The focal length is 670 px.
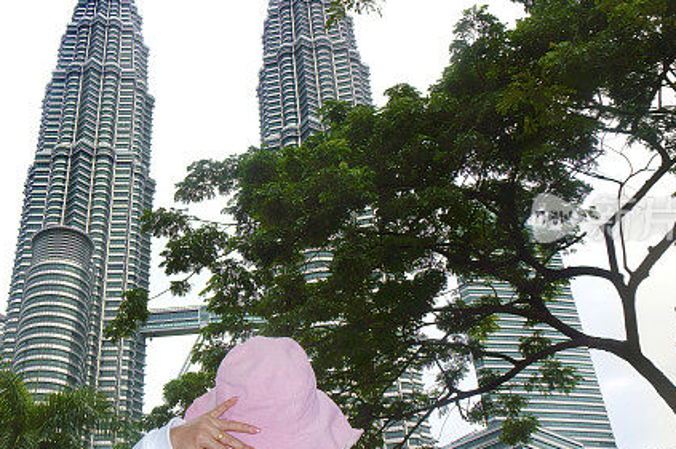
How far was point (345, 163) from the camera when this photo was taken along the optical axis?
9.96m

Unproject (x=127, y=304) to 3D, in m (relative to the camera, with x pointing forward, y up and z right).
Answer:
(10.55, -1.29, -3.43)

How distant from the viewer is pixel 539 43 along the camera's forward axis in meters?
10.3

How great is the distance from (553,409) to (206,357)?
201 ft

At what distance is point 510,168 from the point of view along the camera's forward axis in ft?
34.7

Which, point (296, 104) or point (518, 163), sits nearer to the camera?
point (518, 163)

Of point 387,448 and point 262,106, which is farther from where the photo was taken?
point 262,106

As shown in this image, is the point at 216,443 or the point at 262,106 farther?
the point at 262,106

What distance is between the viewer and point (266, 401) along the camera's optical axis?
1638 mm

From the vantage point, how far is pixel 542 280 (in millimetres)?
11393

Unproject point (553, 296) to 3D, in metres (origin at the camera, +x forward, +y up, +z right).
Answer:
(12.17, -1.23, 3.61)

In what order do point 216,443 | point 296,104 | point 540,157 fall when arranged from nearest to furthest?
point 216,443, point 540,157, point 296,104

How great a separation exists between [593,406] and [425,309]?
45.7 meters

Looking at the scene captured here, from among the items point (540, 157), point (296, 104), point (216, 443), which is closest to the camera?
point (216, 443)

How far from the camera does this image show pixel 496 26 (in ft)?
34.7

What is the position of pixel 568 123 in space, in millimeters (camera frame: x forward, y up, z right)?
(9522, 1352, 3019)

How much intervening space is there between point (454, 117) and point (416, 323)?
3.18m

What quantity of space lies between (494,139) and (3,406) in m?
11.3

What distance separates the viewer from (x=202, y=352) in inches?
438

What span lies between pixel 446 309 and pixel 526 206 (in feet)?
7.07

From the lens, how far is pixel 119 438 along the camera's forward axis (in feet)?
50.4

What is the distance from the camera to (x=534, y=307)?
36.8 feet

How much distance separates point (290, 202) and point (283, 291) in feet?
4.84
